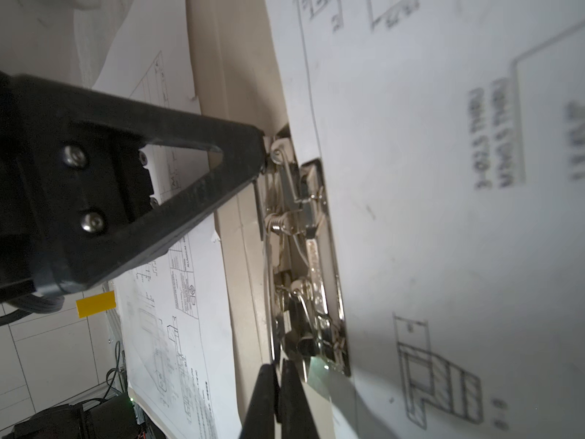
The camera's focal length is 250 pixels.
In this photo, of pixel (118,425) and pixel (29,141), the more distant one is pixel (118,425).
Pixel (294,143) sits 3 inches from the camera.
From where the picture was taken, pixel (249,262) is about 5 inches away.
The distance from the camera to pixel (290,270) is 4 inches.
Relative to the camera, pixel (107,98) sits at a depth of 3 inches.
